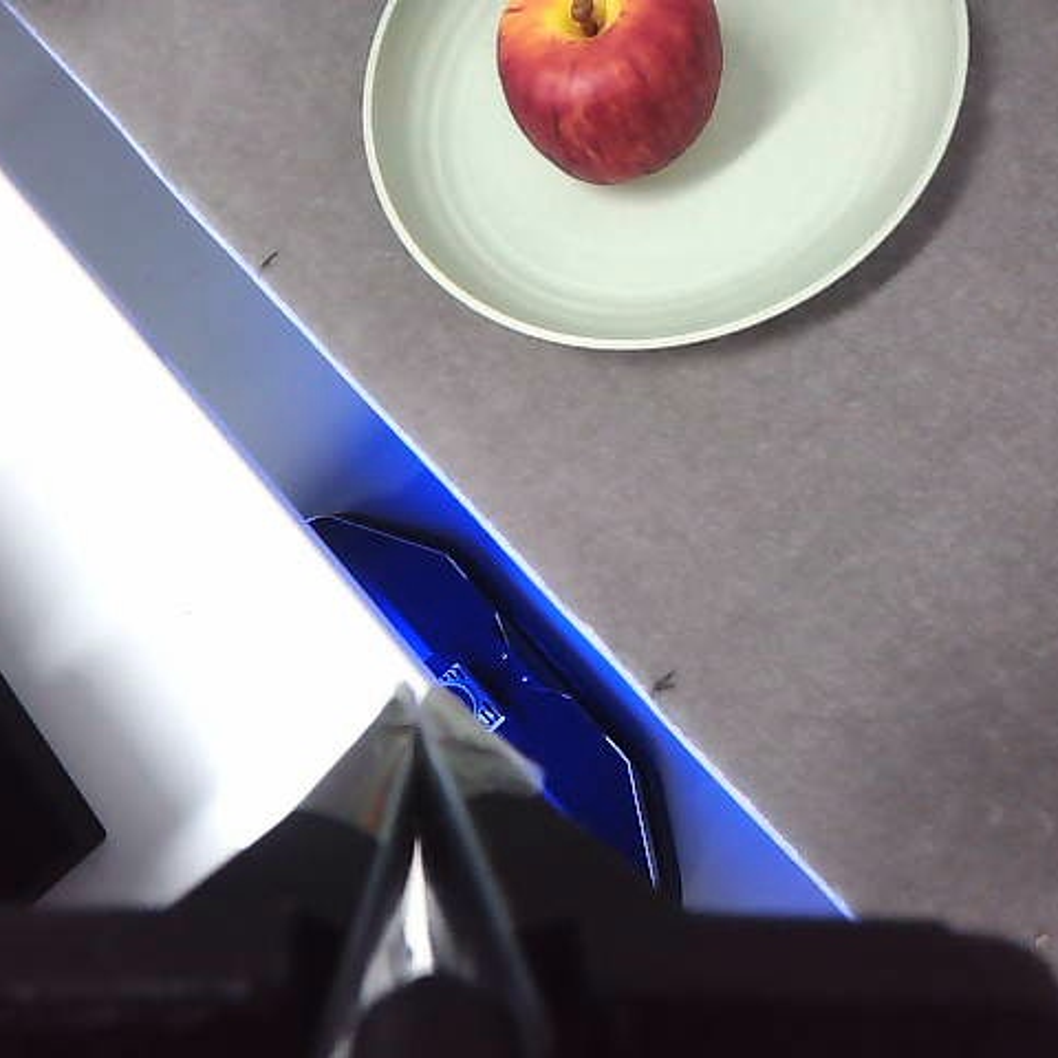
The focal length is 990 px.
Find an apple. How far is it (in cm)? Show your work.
Location: (607, 84)
Endpoints: (503, 92), (717, 92)
Size in pixels = 717 - 503 = 214 px
Actual size ≈ 6.7 cm
Distance from the camera = focal length × actual size / size in pixels = 990 × 6.7 / 214 = 31.0 cm
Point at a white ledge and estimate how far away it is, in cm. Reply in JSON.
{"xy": [31, 554], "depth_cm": 39.5}
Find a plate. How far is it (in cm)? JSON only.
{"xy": [801, 186], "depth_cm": 34.1}
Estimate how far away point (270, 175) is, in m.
0.398
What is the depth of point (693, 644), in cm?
32.8
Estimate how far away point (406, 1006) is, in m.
0.088
